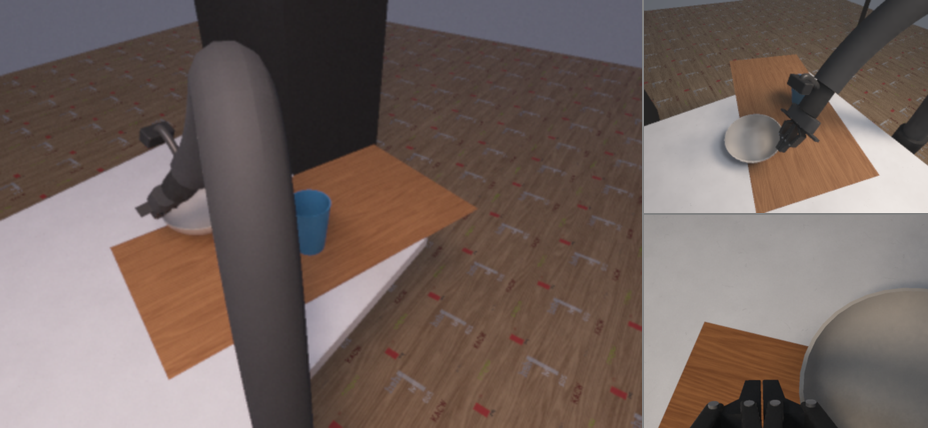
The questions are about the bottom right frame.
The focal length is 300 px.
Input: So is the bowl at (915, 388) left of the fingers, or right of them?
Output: Right.
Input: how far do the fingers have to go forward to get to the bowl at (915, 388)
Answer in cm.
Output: ~8.0 cm.
